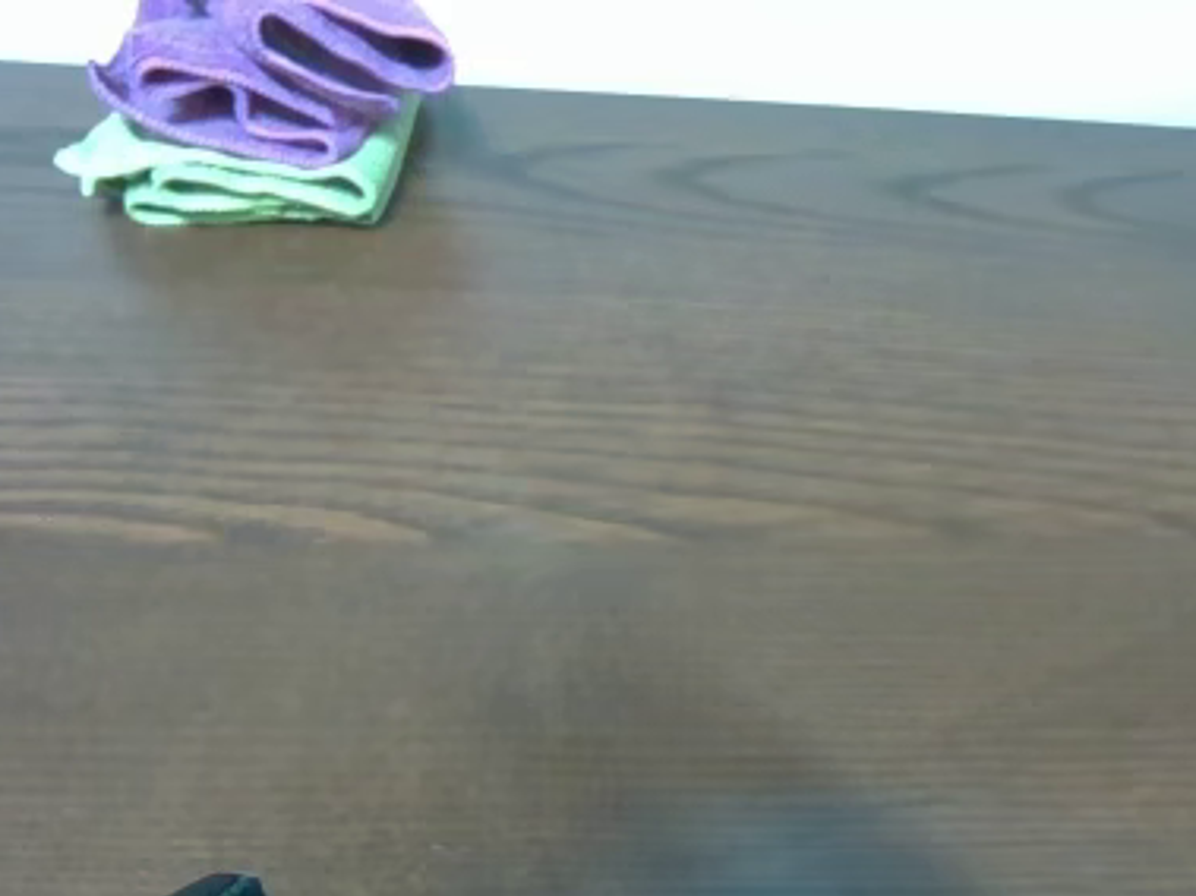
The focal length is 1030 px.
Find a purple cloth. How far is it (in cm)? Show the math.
Pixel: (355, 48)
Opposite edges: (254, 58), (449, 58)
Size in pixels = 449 − 254 = 195 px
True size ≈ 8.2 cm
Depth = focal length × true size / size in pixels = 1030 × 8.2 / 195 = 43.3 cm
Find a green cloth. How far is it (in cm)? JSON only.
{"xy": [178, 184], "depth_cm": 41.3}
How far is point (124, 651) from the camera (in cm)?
27.2
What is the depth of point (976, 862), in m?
0.25
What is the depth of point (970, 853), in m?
0.26
